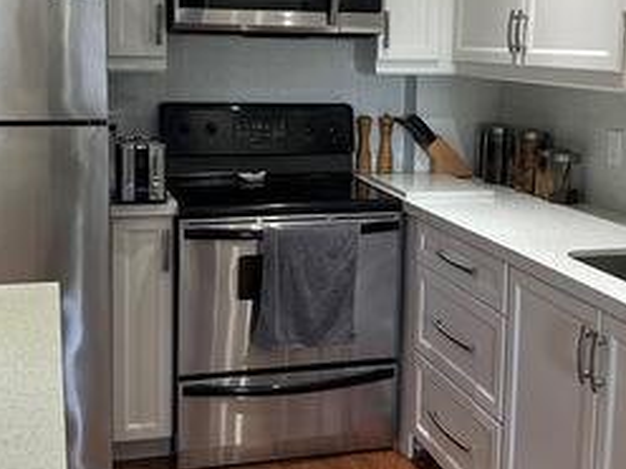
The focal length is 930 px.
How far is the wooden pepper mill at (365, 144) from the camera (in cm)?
368.0
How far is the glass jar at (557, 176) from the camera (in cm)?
318.0
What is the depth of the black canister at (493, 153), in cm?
362.5
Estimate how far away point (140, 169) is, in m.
2.96
